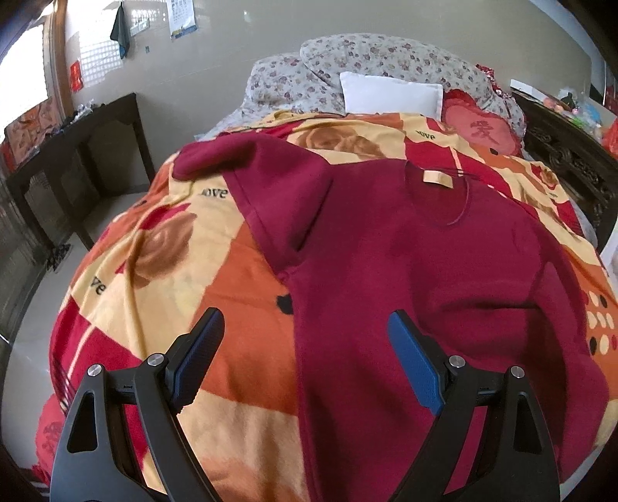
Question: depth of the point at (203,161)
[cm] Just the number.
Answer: 34.0

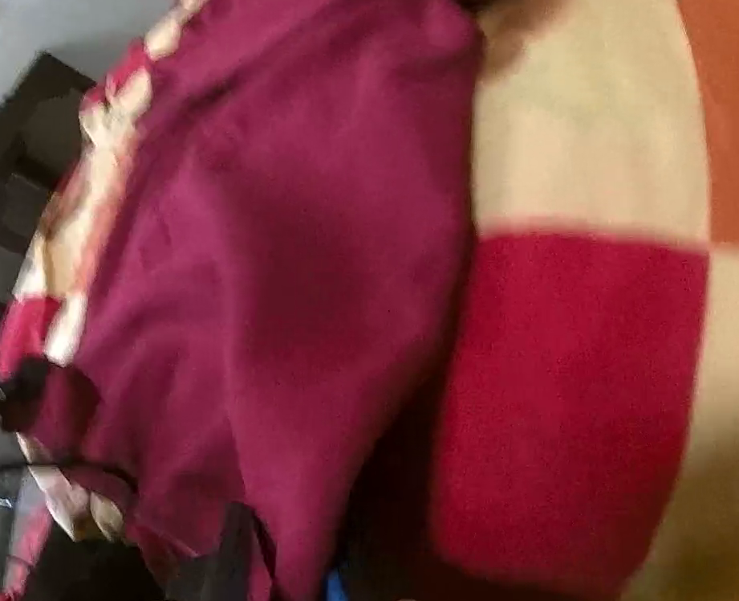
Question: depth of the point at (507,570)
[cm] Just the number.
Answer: 10.9

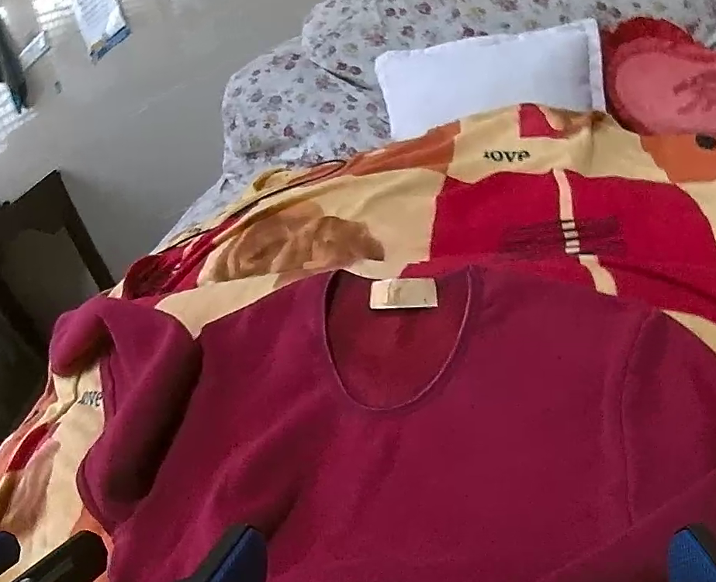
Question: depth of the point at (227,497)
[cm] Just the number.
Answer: 25.7

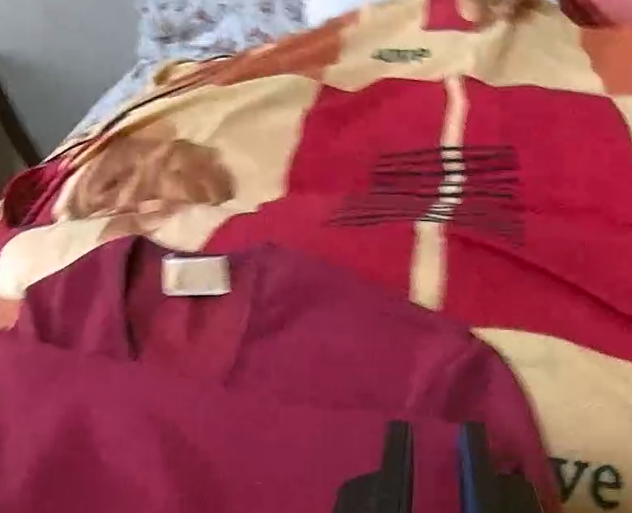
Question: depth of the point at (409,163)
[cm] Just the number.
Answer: 35.8

